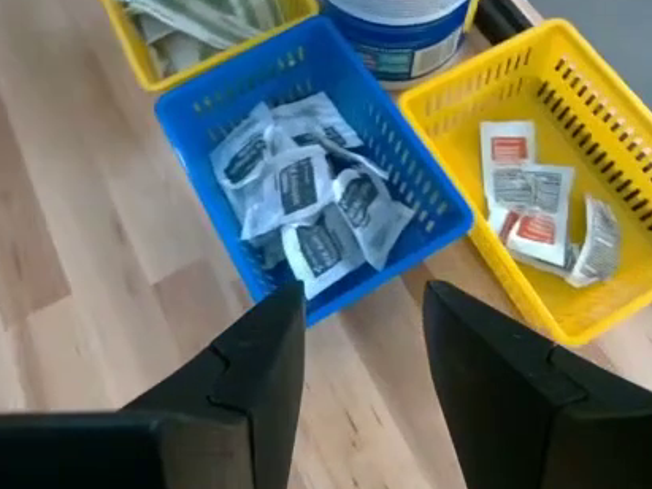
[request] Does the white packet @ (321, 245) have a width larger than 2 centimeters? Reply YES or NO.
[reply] YES.
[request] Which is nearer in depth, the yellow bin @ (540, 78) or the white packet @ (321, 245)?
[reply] The white packet.
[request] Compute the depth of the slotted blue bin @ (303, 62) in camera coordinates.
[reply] 31.6 centimeters.
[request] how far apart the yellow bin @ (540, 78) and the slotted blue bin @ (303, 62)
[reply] 14.8 centimeters.
